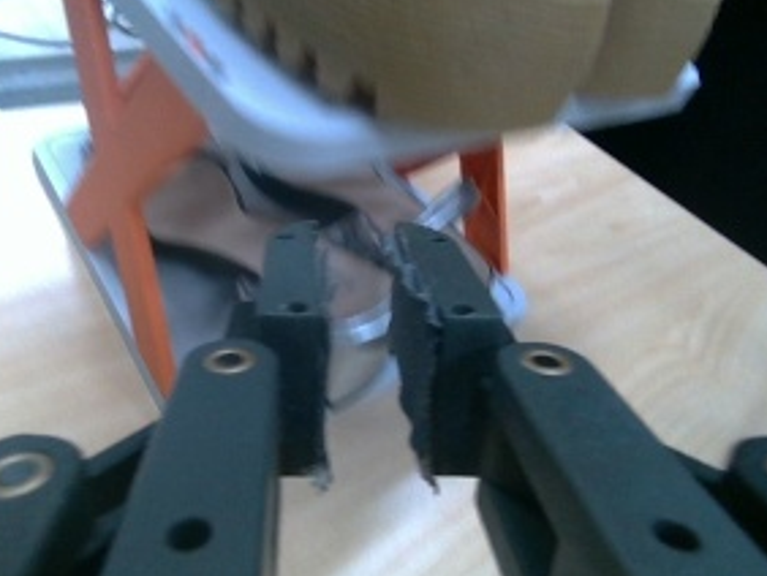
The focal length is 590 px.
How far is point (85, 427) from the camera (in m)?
0.260
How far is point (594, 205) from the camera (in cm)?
51.4
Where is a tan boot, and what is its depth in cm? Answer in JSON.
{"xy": [444, 42], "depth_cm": 14.7}
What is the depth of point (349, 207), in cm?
35.8
